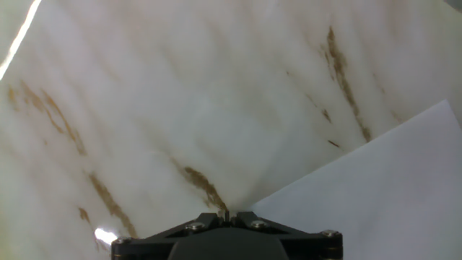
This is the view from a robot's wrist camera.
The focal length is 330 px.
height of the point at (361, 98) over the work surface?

Approximately 0.0 cm.

